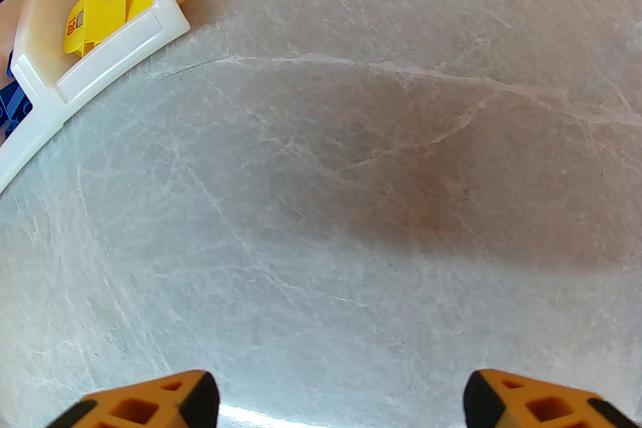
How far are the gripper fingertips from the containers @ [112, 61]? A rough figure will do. 22 centimeters
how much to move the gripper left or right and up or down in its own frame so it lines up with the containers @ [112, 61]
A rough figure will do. left 14 centimeters / up 8 centimeters
